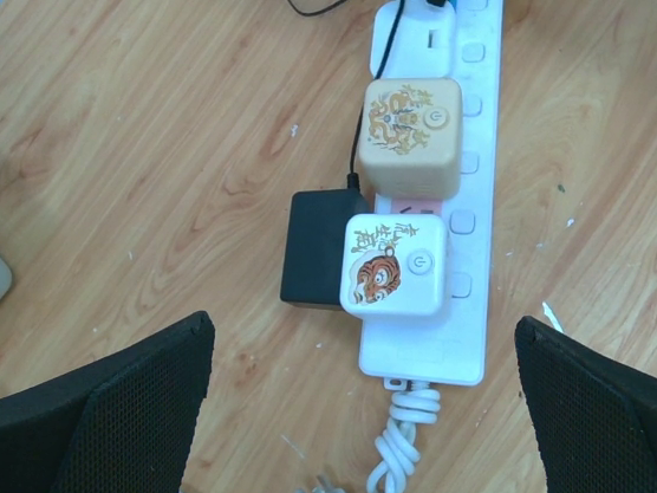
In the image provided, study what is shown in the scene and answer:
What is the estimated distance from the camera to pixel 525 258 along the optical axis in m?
0.34

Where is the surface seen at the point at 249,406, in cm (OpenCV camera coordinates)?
(-5.6, 11.4, 36.6)

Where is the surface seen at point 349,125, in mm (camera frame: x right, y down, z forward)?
(17, -94, 401)

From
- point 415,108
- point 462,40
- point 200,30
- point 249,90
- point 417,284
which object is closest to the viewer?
point 417,284

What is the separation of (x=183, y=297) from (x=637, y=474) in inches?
14.20

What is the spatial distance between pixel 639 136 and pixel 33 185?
49.1 cm

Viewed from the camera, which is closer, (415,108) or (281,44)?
(415,108)

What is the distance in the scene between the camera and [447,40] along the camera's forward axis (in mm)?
346

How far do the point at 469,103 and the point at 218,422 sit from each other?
286 millimetres

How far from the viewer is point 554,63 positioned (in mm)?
371

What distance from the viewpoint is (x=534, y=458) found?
310 mm

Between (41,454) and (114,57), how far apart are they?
0.48 meters

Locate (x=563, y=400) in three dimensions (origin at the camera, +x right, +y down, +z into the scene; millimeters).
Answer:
(52, 34, 108)

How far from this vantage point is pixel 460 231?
32.6 centimetres

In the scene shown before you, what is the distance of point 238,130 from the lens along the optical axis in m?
0.42

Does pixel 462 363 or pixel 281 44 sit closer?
pixel 462 363

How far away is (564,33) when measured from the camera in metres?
0.37

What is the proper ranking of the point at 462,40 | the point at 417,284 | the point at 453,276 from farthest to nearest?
the point at 462,40 > the point at 453,276 > the point at 417,284

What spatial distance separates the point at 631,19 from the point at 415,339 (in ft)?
0.94

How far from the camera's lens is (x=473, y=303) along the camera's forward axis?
12.36 inches

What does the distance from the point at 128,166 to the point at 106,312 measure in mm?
124

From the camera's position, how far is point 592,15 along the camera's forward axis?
0.37 meters

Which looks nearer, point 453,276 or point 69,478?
point 69,478
